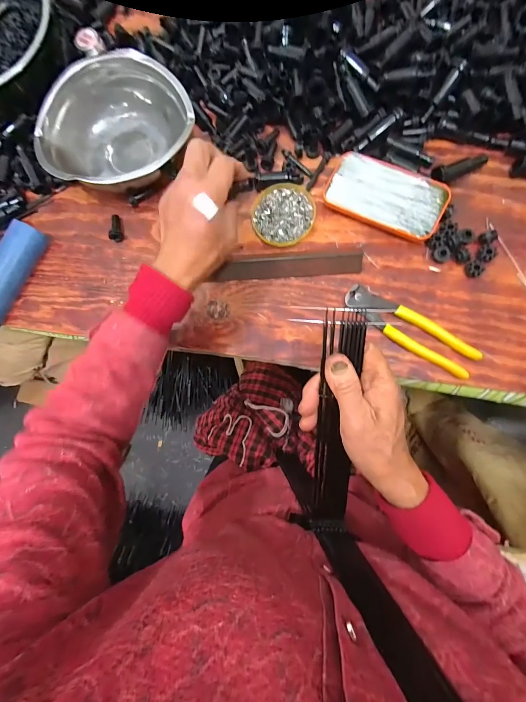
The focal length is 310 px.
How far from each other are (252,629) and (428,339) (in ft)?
1.09

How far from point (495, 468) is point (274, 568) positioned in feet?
2.07

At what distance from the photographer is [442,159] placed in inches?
15.82

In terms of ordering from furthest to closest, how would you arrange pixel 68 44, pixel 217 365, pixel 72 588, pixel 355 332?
pixel 217 365 → pixel 68 44 → pixel 355 332 → pixel 72 588

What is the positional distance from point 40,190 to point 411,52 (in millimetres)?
543

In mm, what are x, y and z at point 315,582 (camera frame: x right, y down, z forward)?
(38, 168, 223)

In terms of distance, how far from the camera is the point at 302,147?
0.41m

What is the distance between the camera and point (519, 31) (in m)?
0.37

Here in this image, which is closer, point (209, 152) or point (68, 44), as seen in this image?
point (209, 152)

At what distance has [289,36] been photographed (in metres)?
0.41

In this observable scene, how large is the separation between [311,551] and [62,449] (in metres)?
0.24

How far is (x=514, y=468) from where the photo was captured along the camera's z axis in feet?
2.06

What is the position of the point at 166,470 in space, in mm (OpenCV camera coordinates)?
(-362, 447, 1152)

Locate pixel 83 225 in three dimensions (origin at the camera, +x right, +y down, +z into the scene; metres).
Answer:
(-0.268, -0.188, 0.459)

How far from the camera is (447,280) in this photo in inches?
14.99

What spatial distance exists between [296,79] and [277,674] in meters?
0.58

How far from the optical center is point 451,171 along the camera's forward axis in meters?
0.39

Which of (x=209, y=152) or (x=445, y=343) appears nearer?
(x=209, y=152)

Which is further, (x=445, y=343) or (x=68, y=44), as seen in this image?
(x=68, y=44)

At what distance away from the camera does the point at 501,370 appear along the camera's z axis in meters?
0.36

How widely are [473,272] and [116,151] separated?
534 mm

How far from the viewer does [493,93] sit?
1.224ft

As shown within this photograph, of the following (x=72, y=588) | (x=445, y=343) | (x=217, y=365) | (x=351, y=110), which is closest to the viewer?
(x=72, y=588)
